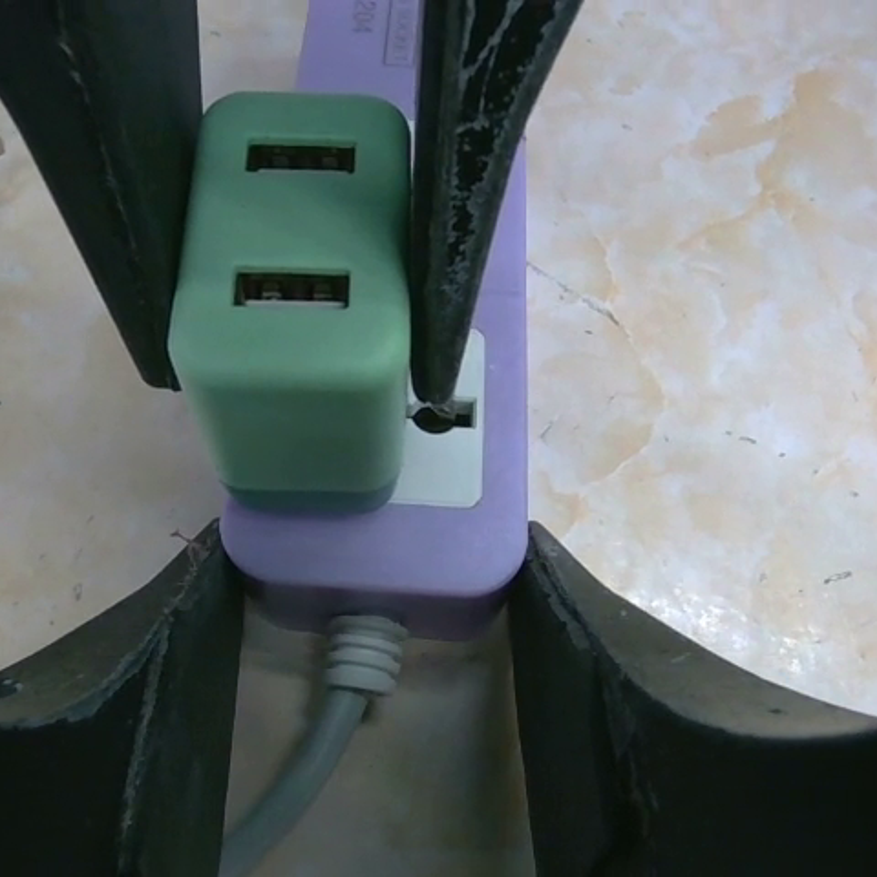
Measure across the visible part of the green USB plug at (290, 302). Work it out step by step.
Physical size ≈ 2.4 cm
Edges: (174, 302), (408, 304)
Apparent size = √((408 − 174)² + (304 − 302)²) = 234 px
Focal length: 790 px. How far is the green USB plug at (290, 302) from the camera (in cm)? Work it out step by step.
Distance from the camera = focal length × physical size ÷ apparent size = 790 × 2.4 ÷ 234 = 8.1 cm
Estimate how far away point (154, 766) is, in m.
0.075
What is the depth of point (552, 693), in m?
0.096
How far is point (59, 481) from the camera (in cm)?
16.1
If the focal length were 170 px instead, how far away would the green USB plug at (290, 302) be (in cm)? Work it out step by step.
Distance from the camera = focal length × physical size ÷ apparent size = 170 × 2.4 ÷ 234 = 1.7 cm
